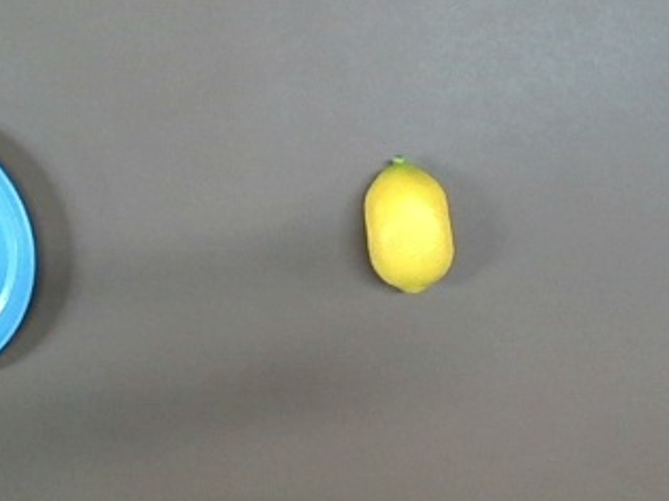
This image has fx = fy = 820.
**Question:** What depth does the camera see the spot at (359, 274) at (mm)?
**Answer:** The spot at (359, 274) sits about 602 mm away.

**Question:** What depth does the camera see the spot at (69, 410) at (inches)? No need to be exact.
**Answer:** Somewhere near 25 in.

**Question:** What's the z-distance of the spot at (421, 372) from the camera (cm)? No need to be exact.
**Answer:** Its depth is about 61 cm.

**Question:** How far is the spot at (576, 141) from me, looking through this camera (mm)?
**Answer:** Roughly 574 mm.

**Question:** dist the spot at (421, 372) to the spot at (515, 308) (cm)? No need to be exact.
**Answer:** About 8 cm, straight-line.

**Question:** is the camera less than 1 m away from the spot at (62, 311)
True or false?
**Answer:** True

